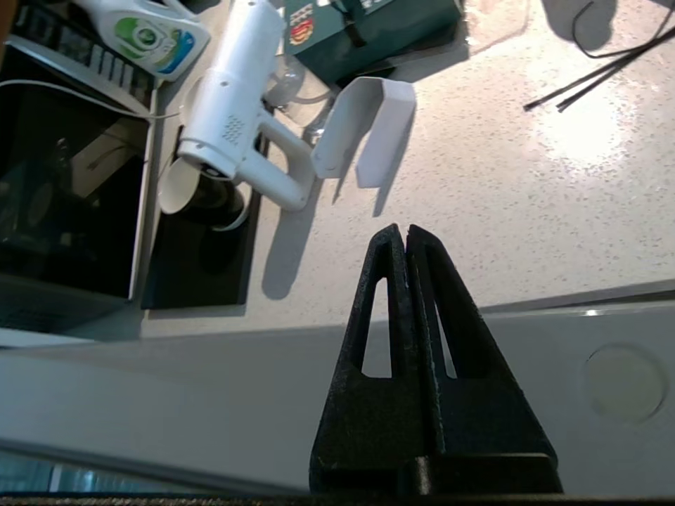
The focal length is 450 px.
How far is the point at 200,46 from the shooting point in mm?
960

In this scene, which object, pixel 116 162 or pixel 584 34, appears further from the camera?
pixel 116 162

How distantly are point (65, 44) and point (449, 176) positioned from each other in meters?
0.730

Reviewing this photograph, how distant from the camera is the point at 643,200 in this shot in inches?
15.38

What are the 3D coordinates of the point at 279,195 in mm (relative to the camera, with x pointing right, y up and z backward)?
(-79, 78, -626)

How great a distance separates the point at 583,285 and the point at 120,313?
76.4 centimetres

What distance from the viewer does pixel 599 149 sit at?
0.426 metres

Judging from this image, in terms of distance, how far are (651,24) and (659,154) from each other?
0.142m

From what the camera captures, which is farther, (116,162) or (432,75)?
(116,162)

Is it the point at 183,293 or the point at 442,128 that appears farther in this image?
the point at 183,293

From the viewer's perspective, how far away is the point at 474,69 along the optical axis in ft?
1.770

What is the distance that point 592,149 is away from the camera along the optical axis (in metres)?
0.430

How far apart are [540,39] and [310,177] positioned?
1.093 feet

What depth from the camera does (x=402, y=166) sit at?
564 mm

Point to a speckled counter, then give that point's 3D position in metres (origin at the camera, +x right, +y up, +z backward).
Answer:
(582, 161), at (0.243, 0.090, -0.433)

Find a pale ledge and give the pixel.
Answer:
(195, 380)

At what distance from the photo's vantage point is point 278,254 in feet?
2.141

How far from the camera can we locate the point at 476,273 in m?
0.468

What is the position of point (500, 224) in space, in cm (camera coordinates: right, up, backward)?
(17.2, 3.0, -46.6)
